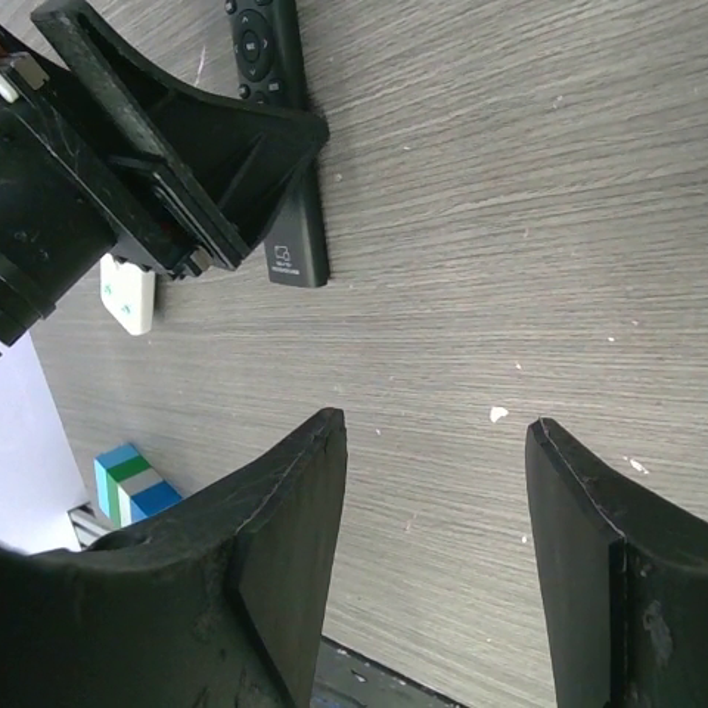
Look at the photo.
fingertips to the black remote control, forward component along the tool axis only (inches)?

Approx. 7.9 inches.

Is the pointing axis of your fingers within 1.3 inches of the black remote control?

No.

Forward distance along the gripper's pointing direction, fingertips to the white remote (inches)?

Approx. 8.8 inches.

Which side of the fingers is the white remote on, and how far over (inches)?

8.3 inches to the left.

